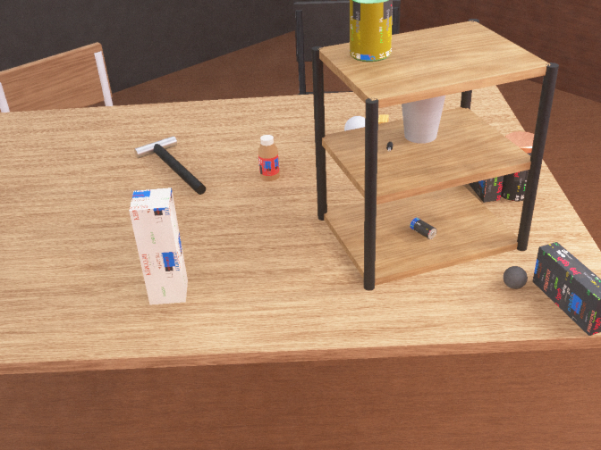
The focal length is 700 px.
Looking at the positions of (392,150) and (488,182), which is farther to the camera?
(488,182)

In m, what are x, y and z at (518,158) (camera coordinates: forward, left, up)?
(1.315, -0.402, 0.123)

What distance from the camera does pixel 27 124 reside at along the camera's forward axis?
6.557 ft

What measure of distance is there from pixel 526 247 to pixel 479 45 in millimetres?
408

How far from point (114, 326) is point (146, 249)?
0.160 metres

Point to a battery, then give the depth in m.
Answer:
(423, 228), 1.425 m

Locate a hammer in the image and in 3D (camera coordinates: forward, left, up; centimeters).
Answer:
(171, 161), at (173.1, 32.0, 15.8)

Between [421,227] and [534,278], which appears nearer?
[534,278]

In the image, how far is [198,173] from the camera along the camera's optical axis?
1.722 meters

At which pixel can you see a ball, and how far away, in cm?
[515,277], 129.3 cm

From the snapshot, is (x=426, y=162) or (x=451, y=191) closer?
(x=426, y=162)

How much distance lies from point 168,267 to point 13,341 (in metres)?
0.310

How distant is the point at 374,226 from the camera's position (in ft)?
4.102

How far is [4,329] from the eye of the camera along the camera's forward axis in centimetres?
128.6

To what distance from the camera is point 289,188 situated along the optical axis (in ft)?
5.396

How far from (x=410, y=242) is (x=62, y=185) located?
864mm

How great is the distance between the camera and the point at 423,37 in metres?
1.336

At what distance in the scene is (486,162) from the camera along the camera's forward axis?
131.0 centimetres

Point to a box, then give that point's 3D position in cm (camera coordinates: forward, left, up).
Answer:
[159,245], at (124.8, 25.2, -3.8)

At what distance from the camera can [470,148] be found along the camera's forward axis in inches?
53.29

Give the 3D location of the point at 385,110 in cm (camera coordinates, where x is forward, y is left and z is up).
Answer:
(196.1, -23.4, 31.9)
